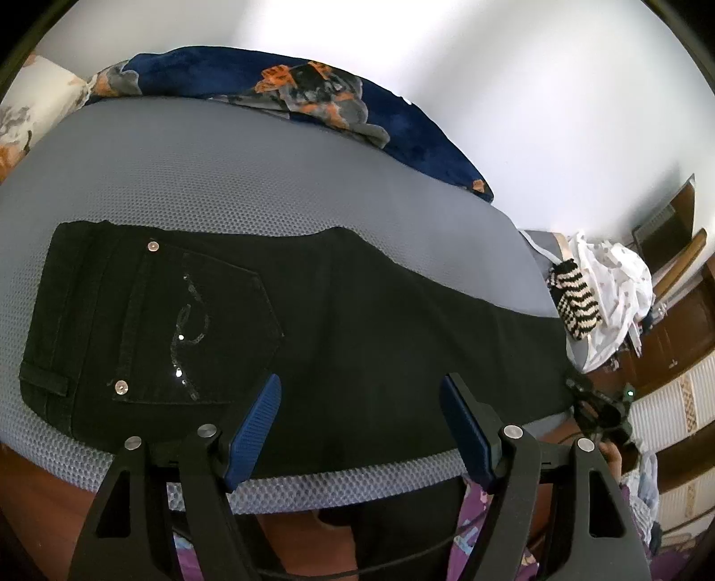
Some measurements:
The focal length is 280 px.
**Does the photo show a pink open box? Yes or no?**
no

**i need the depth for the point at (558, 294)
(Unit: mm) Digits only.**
745

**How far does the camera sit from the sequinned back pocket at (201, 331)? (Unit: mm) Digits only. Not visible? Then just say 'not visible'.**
186

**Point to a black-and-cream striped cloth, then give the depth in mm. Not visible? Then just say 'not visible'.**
(577, 304), 698 mm

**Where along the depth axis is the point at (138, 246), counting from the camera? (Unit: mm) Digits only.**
180

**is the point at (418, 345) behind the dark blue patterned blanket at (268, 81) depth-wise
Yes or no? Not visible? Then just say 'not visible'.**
no

